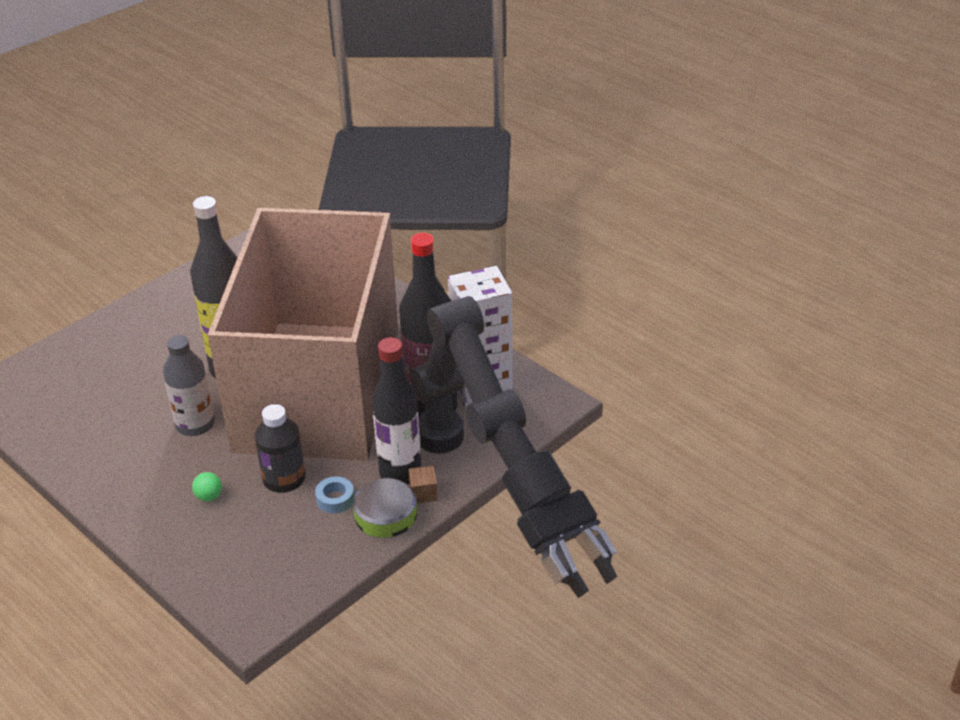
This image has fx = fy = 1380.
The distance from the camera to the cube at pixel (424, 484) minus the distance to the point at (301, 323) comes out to -32 cm.
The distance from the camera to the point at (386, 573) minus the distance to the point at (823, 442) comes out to -140 cm.
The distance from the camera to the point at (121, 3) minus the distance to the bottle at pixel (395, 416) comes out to 318 cm.
